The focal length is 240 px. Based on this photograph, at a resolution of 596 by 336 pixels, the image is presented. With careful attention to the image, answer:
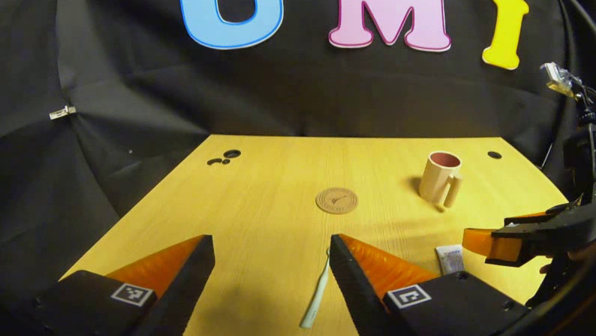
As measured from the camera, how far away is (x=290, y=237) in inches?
16.49

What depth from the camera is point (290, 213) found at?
47.4 centimetres

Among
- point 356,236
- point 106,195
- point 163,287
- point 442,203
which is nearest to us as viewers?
point 163,287

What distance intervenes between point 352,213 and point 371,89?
1.301 feet

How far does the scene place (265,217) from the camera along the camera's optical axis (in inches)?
18.26

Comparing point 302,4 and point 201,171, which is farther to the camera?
point 201,171

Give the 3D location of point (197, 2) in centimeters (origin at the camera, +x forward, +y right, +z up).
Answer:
(45.0, -25.9, 48.8)

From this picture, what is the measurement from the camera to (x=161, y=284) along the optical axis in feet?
0.29

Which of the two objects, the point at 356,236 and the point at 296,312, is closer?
the point at 296,312

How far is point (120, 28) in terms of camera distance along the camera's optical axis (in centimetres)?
48.1

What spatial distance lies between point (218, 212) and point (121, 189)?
456mm

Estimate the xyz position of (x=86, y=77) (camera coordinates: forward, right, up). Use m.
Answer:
(0.492, -0.674, 0.296)

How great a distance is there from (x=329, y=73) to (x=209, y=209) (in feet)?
1.61

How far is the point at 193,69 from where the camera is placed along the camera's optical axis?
60.2cm

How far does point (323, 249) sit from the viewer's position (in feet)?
1.28

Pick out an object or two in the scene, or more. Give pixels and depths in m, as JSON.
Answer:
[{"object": "cup", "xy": [441, 177], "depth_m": 0.428}, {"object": "toothpaste", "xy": [450, 258], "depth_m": 0.329}, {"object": "round coaster", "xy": [337, 201], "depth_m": 0.500}, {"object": "wooden bench", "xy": [260, 210], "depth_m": 0.484}, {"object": "toothbrush", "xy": [316, 301], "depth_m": 0.297}]

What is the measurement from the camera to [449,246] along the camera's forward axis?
1.164 ft

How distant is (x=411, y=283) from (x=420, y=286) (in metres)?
0.01
